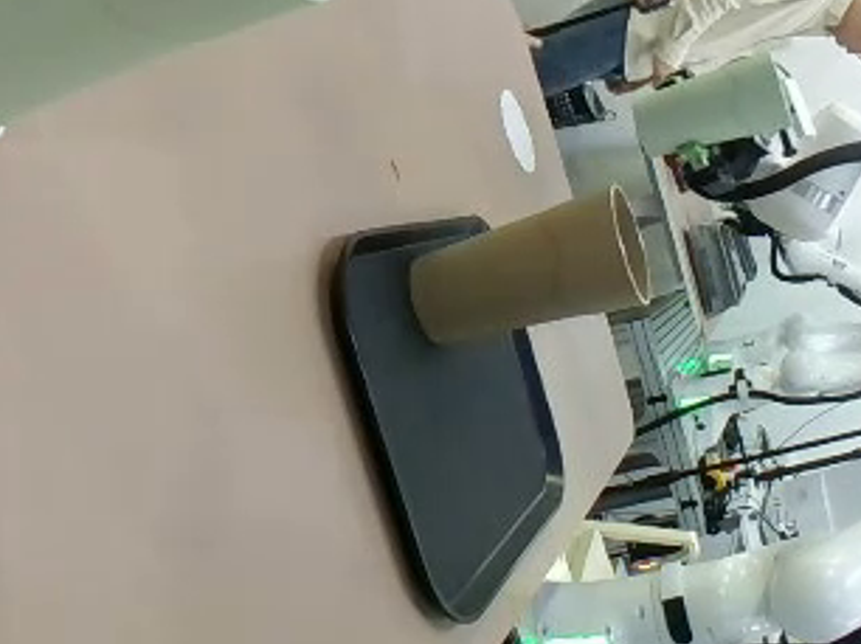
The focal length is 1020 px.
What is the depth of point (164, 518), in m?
0.41
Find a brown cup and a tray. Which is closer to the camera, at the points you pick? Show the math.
Brown cup: at (569, 260), depth ≈ 66.9 cm
Tray: at (457, 420), depth ≈ 73.9 cm
Compare the depths: 66.9 < 73.9
Answer: brown cup
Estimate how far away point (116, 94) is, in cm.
43.6
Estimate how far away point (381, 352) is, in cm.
64.4
